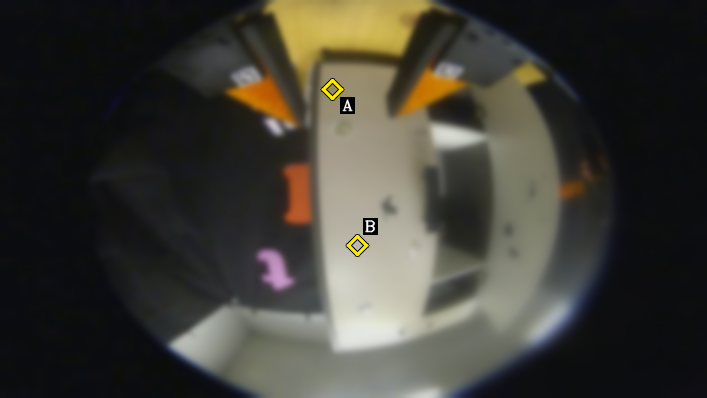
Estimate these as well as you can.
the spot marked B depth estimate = 0.343 m
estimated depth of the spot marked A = 0.341 m
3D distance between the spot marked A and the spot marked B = 0.396 m
